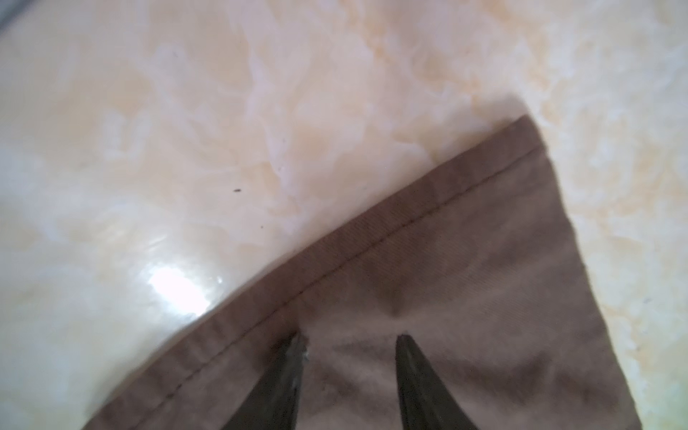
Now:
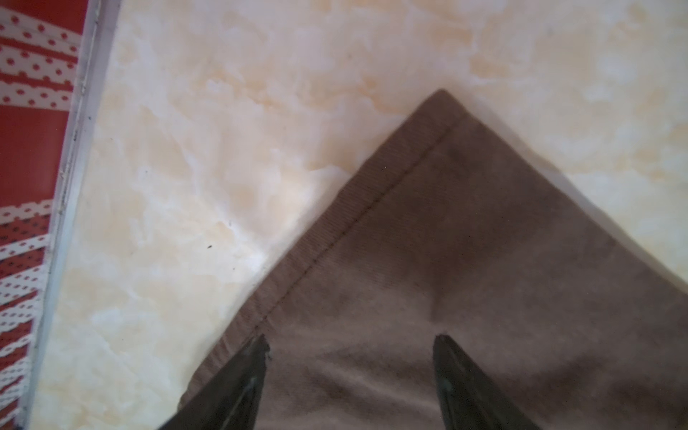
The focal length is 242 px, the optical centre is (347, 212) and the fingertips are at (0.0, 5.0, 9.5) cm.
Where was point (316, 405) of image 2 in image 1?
[324, 405]
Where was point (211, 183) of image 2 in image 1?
[274, 111]
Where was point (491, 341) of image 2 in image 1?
[495, 337]
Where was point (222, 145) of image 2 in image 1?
[308, 73]
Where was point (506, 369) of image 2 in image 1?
[496, 362]
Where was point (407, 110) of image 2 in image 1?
[493, 120]
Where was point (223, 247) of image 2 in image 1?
[257, 195]
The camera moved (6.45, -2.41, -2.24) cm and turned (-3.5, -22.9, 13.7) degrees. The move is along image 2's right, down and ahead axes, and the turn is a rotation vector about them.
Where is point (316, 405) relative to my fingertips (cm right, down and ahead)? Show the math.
Same point in image 1: (324, 405)
Lens distortion: small
Corrected for the turn = (324, 405) rotated by (3.5, 22.9, -13.7) degrees = (469, 384)
Shift in x = 469 - 316 = 153 px
Pixels from centre = 469 - 347 = 122 px
Depth = (focal length · move right - pixels from centre · move ahead) / shift = (242 · 6.45 - 122 · (-2.24)) / 153 = (1560.9 - (-273.28)) / 153 = 1834.18 / 153 = 12.0 cm
Right of the camera ≈ -1.5 cm
Down from the camera ≈ 9.0 cm
Offset = (right, down, depth) - fingertips = (-1.5, 9.0, 12.0) - (0.0, 5.0, 9.5) = (-1.5, 4.0, 2.5) cm
Between the fingers? no
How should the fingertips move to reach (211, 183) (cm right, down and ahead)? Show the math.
Same point in image 1: (274, 111)
Lens distortion: small
Corrected for the turn = (274, 111) rotated by (3.5, 22.9, -13.7) degrees = (349, 108)
Shift in x = 349 - 211 = 138 px
Pixels from centre = 349 - 347 = 2 px
Depth = (focal length · move right - pixels from centre · move ahead) / shift = (242 · 6.45 - 2 · (-2.24)) / 138 = (1560.9 - (-4.48)) / 138 = 1565.38 / 138 = 11.3 cm
Right of the camera = (x - centre x) · depth / focal length = (211 - 347) · 11.3 / 242 = -6.4 cm
Down from the camera = (y - centre y) · depth / focal length = (183 - 212) · 11.3 / 242 = -1.4 cm
Offset = (right, down, depth) - fingertips = (-6.4, -1.4, 11.3) - (0.0, 5.0, 9.5) = (-6.4, -6.4, 1.8) cm
Between the fingers? no
